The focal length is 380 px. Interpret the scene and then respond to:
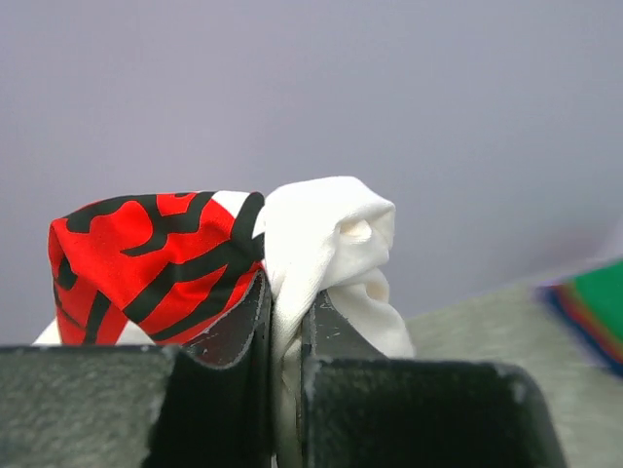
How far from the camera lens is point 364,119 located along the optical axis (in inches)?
16.74

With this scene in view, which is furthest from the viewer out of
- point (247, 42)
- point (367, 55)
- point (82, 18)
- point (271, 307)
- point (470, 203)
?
point (470, 203)

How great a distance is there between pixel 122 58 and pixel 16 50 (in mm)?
72

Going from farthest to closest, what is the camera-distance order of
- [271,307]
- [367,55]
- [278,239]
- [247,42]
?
[367,55] → [247,42] → [278,239] → [271,307]

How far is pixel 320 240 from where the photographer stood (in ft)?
0.412

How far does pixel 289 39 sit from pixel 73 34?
0.573 ft

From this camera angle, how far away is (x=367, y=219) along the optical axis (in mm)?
145

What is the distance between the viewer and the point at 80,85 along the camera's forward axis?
0.313 m

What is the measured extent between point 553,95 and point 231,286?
0.530 metres

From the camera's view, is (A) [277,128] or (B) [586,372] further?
(B) [586,372]

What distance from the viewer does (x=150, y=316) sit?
160 millimetres

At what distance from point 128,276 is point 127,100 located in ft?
0.758

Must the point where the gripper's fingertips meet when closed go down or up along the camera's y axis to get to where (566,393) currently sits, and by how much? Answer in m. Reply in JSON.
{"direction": "down", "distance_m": 0.260}

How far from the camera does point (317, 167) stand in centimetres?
44.6

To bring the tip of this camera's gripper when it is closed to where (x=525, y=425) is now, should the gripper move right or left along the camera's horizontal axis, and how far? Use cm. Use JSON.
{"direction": "right", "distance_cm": 2.3}

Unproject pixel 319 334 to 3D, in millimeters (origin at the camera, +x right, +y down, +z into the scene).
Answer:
(2, 22, 86)

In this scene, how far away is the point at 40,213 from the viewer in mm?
371

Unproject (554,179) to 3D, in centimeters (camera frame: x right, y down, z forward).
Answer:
(40.5, -9.4, 62.6)

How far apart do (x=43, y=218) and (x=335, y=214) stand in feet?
1.202

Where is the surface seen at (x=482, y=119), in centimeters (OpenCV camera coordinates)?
(22.0, -14.9, 48.3)

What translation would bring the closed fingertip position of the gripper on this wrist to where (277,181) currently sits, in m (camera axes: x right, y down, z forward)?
(-0.031, -0.081, 0.292)

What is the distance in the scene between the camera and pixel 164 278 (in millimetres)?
166

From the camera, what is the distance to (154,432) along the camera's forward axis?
0.030m

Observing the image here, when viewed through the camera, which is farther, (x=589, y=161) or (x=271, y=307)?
(x=589, y=161)

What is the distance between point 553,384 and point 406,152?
528 millimetres

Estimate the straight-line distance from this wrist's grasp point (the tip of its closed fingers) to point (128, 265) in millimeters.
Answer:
76

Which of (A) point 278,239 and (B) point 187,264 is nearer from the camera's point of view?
(A) point 278,239
